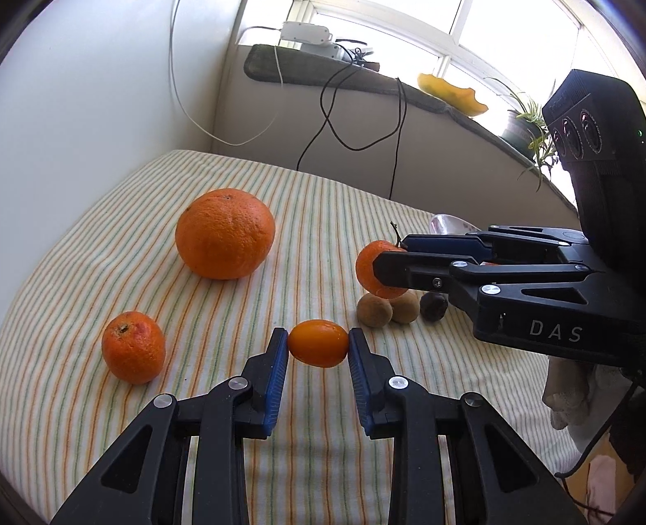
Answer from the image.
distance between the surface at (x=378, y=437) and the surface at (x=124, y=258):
206 mm
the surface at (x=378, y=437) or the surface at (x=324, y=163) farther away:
the surface at (x=324, y=163)
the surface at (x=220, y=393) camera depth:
70 mm
